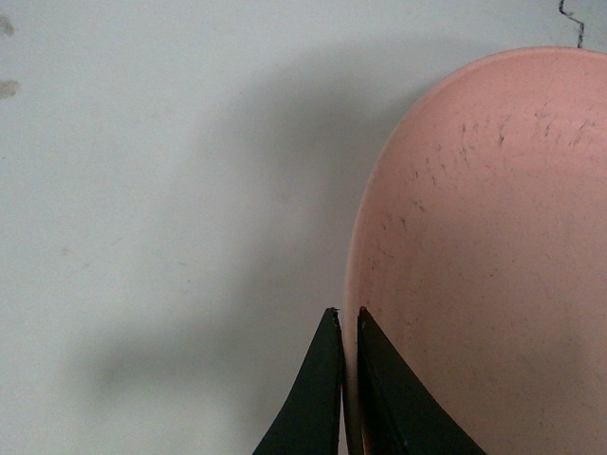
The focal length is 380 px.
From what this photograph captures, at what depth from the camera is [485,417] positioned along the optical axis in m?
0.118

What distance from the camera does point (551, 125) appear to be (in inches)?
5.94

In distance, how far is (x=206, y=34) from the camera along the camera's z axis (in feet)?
0.563

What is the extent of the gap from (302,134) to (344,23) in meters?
0.065

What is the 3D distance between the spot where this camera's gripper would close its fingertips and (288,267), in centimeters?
4.6

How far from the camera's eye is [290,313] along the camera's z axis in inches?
5.52

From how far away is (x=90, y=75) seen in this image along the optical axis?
160 mm

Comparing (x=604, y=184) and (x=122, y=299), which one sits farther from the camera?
(x=604, y=184)

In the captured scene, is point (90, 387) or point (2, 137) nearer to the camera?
point (90, 387)

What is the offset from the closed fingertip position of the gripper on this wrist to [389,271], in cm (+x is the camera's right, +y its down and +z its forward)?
(1.9, -0.9, 2.0)

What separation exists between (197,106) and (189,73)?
0.057 ft

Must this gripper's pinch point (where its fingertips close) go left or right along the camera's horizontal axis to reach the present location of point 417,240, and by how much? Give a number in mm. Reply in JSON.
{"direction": "right", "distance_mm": 30}

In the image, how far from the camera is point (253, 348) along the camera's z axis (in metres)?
0.136

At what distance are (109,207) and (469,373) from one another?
0.141 meters

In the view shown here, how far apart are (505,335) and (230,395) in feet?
0.316

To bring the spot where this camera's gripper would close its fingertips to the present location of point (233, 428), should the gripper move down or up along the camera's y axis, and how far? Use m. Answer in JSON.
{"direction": "down", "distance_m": 0.045}

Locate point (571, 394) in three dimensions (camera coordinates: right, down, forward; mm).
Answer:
(90, 55, 127)

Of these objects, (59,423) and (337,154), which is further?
(337,154)

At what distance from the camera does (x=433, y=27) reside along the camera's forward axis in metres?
0.185

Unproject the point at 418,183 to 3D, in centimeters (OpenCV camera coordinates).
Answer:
(4.0, -1.7, 13.2)

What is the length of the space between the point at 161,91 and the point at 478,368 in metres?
0.162

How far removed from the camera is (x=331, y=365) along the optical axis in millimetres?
77

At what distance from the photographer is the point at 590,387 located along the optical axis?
12.9cm

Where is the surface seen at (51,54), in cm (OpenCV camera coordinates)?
(-10.8, -7.7, 16.1)

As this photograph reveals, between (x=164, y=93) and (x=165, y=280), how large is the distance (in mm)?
81
